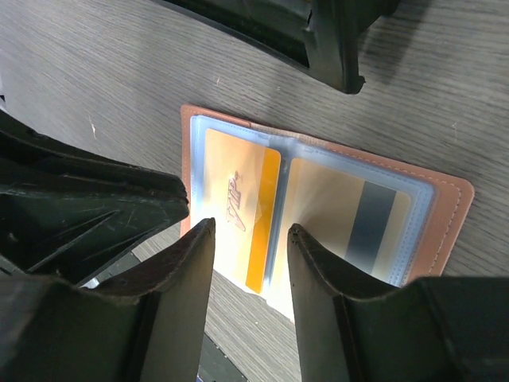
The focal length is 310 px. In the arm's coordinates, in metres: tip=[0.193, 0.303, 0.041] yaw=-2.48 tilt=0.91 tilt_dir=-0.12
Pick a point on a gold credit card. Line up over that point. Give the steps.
Gold credit card: at (241, 170)
Going straight down, the gripper lands at: (272, 218)
Gap right in the picture ≈ -0.021 m
Gap up in the picture ≈ 0.023 m
Picture right, in the arm's axes = (cos(yaw), sin(yaw)) = (cos(-2.48), sin(-2.48)) = (-0.789, -0.614)
Picture up, in the arm's axes = (-sin(yaw), cos(yaw)) = (0.614, -0.789)
Move = gap right × picture right + gap up × picture up = -0.021 × (-0.789, -0.614) + 0.023 × (0.614, -0.789) = (0.031, -0.005) m
Target = tip + move = (0.193, 0.303) + (0.031, -0.005) = (0.224, 0.298) m
Distance to move = √(0.031² + (-0.005)²) = 0.031 m
Lined up before the move (within 0.02 m)? 0.031 ≥ 0.02, so no
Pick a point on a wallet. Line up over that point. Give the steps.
Wallet: at (390, 215)
Going straight down, the gripper lands at: (272, 218)
Gap right in the picture ≈ 0.057 m
Gap up in the picture ≈ 0.016 m
Picture right, in the arm's axes = (cos(yaw), sin(yaw)) = (cos(-2.48), sin(-2.48)) = (-0.789, -0.614)
Picture up, in the arm's axes = (-sin(yaw), cos(yaw)) = (0.614, -0.789)
Move = gap right × picture right + gap up × picture up = 0.057 × (-0.789, -0.614) + 0.016 × (0.614, -0.789) = (-0.035, -0.048) m
Target = tip + move = (0.193, 0.303) + (-0.035, -0.048) = (0.158, 0.255) m
Distance to move = √((-0.035)² + (-0.048)²) = 0.059 m
Lined up before the move (within 0.02 m)? 0.059 ≥ 0.02, so no
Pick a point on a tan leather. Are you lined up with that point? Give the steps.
Tan leather: at (453, 191)
Going straight down, the gripper lands at: (272, 218)
Gap right in the picture ≈ 0.076 m
Gap up in the picture ≈ 0.028 m
Picture right, in the arm's axes = (cos(yaw), sin(yaw)) = (cos(-2.48), sin(-2.48)) = (-0.789, -0.614)
Picture up, in the arm's axes = (-sin(yaw), cos(yaw)) = (0.614, -0.789)
Move = gap right × picture right + gap up × picture up = 0.076 × (-0.789, -0.614) + 0.028 × (0.614, -0.789) = (-0.043, -0.069) m
Target = tip + move = (0.193, 0.303) + (-0.043, -0.069) = (0.150, 0.234) m
Distance to move = √((-0.043)² + (-0.069)²) = 0.081 m
Lined up (within 0.02 m)? 0.081 ≥ 0.02, so no
